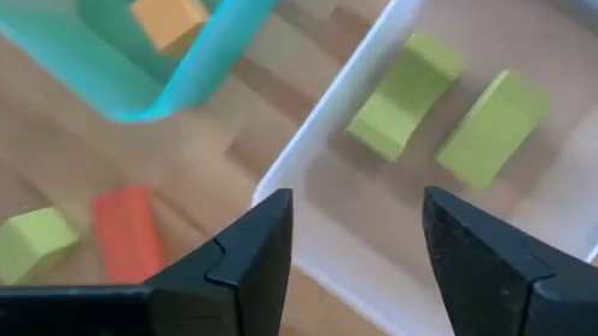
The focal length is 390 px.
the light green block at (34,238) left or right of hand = left
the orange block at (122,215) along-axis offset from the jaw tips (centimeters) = 10.4
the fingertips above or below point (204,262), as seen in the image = above
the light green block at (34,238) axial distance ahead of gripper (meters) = 0.094
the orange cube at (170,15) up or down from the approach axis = up
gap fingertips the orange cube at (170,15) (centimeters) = 15.9
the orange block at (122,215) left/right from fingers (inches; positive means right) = -5.2
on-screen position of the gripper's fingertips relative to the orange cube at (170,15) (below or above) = below
